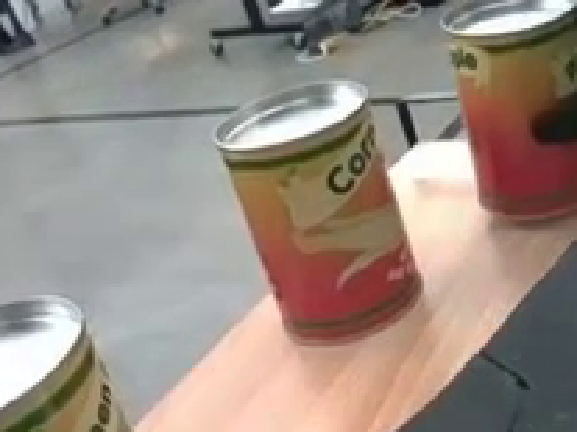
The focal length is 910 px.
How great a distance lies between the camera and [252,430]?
378 mm

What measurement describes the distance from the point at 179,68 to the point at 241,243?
210.1 centimetres

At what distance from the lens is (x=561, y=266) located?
92 mm

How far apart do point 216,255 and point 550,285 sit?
107.73 inches

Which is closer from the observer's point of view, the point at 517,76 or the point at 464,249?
the point at 517,76

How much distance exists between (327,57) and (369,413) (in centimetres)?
391.7

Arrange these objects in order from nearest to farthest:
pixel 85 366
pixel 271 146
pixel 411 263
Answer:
pixel 85 366
pixel 271 146
pixel 411 263

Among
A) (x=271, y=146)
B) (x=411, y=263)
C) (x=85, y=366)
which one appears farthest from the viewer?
(x=411, y=263)

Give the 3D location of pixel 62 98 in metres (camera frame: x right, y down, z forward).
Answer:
(-1.048, -0.580, 4.763)

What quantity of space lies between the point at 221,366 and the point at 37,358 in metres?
0.150

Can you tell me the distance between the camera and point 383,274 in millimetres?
405

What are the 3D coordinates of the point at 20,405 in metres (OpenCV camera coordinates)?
(-0.065, 0.048, 0.264)

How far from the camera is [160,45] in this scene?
5.162m

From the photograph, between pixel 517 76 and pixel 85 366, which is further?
pixel 517 76

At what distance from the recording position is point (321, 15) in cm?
448.8

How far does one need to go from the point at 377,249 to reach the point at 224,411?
0.292ft

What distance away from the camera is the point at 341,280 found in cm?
39.9

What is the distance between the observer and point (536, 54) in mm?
400

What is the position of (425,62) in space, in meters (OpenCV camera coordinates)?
(0.565, -0.639, 3.755)

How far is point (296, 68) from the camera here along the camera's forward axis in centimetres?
419.5

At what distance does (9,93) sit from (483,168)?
16.290ft

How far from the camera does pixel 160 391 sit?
2.276 meters

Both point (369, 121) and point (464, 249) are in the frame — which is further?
point (464, 249)
